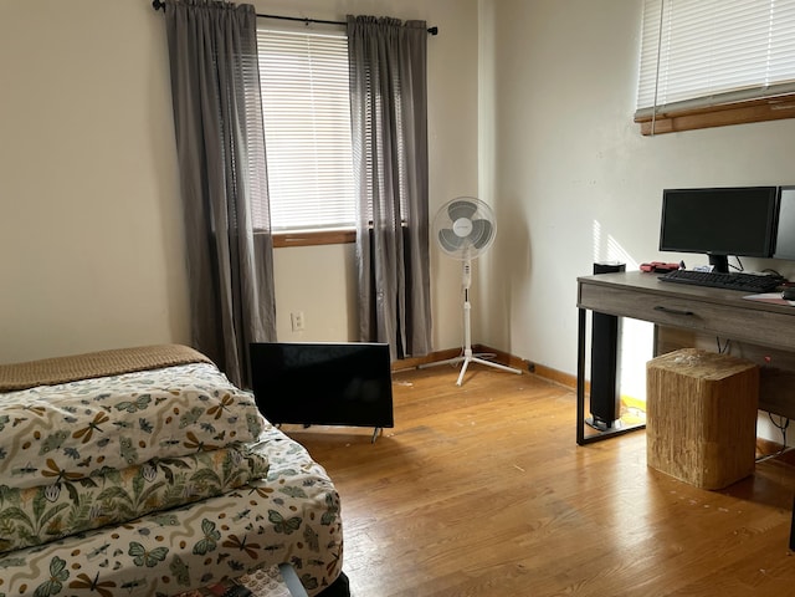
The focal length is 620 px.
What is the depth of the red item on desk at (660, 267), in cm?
282.0
